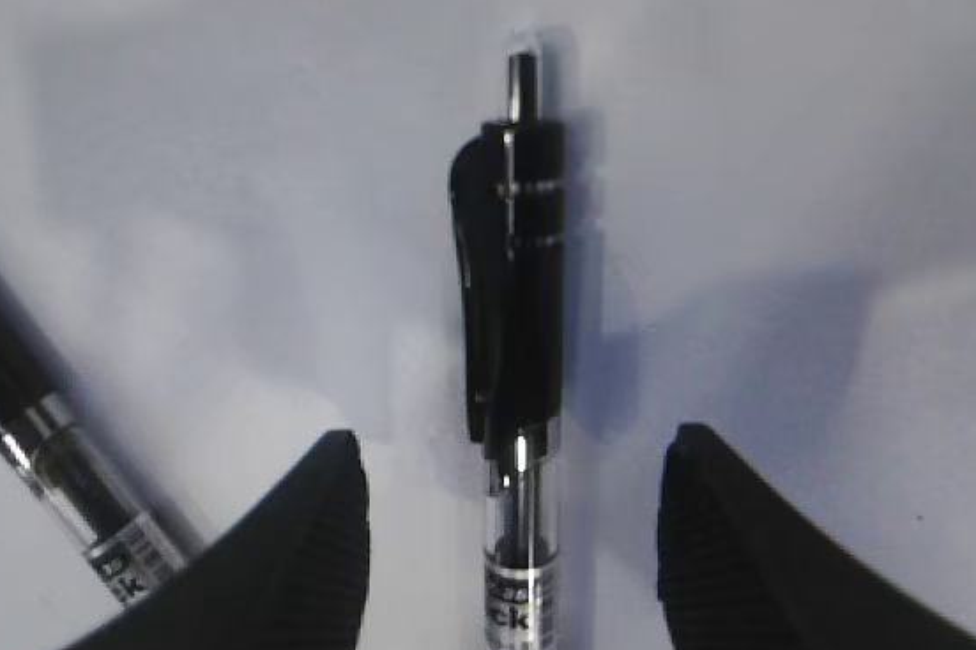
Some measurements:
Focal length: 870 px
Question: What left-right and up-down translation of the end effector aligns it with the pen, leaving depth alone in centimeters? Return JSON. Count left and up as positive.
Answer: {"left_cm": -0.1, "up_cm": 0.4}

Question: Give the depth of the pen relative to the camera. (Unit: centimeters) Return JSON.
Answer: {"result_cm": 12.4}

